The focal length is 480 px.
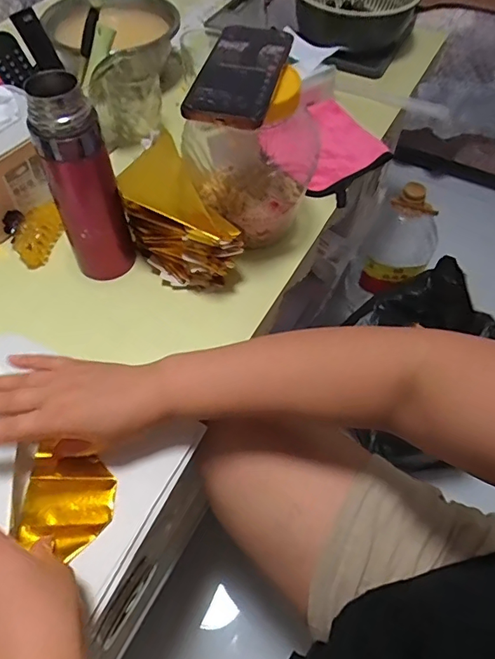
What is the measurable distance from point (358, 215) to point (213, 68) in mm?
699

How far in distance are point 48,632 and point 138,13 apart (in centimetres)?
86.9

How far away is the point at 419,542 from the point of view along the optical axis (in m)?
0.446

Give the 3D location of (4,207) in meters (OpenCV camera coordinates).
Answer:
(-0.289, -0.145, 0.566)

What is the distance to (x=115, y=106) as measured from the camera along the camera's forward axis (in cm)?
66.8

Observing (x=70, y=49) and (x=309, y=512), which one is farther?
(x=70, y=49)

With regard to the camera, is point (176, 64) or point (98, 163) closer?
point (98, 163)

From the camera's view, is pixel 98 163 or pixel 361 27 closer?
pixel 98 163

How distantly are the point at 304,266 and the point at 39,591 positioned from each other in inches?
17.90

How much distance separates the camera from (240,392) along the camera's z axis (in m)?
0.382

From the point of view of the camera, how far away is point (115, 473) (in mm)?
427

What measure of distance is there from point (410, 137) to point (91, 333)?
1.154 m

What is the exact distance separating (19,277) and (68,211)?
0.429 feet

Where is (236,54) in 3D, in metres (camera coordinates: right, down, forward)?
(-0.011, -0.267, 0.462)

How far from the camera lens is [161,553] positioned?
64.6 centimetres

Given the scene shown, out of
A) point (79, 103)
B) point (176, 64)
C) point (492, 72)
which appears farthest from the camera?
point (492, 72)

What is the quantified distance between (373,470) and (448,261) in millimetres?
576

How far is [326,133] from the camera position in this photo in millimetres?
689

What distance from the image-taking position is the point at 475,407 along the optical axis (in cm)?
31.2

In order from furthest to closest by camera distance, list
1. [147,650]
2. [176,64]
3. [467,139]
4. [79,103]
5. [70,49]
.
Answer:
[467,139], [147,650], [176,64], [70,49], [79,103]

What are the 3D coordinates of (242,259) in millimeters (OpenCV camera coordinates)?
(-6, -85, 575)

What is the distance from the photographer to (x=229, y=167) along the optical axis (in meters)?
0.603

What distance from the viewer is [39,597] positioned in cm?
31.0
